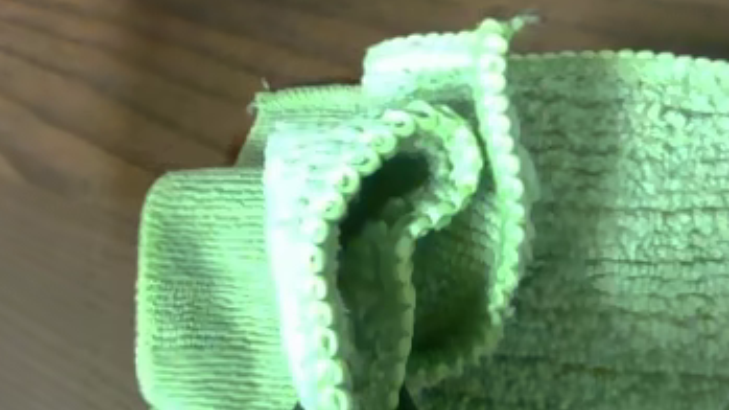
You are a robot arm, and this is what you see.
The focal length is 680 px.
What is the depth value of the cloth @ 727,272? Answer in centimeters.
around 12.0 cm

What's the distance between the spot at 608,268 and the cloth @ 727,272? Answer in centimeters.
around 2.0 cm

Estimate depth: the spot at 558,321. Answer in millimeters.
around 123 mm

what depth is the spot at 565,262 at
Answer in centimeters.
around 12.4 cm

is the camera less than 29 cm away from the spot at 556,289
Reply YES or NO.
YES

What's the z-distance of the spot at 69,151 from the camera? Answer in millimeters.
around 212 mm

